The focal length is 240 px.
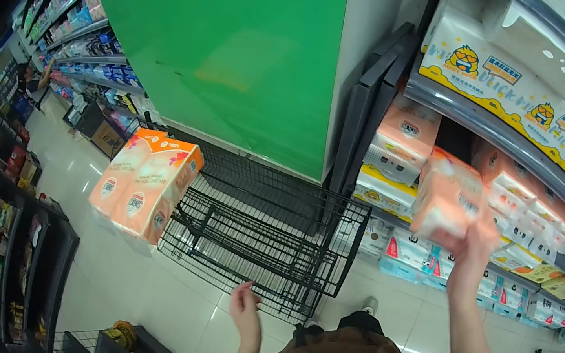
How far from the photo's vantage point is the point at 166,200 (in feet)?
2.045

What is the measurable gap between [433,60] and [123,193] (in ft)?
2.707

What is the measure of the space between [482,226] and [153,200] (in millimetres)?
737

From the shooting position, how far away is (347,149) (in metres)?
0.669

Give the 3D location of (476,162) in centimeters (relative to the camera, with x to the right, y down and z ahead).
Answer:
(60.0, -6.8, 57.7)

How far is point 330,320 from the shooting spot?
128.2 cm

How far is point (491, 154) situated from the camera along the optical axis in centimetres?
49.4

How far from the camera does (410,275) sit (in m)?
1.157

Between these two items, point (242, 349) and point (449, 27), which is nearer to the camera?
point (449, 27)

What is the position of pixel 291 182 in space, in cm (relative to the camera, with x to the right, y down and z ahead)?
(3.3, 2.2, 87.0)

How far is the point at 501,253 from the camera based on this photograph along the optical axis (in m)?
0.654

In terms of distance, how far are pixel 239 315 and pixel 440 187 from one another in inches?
18.23

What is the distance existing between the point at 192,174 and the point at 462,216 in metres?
0.720

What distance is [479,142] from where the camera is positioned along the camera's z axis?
596mm

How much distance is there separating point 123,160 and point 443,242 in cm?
90.1

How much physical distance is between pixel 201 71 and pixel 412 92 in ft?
2.940

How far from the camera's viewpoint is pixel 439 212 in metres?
0.307

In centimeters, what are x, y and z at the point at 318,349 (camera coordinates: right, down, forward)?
(6.1, 36.0, 40.5)

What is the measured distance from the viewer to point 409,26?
0.621 metres
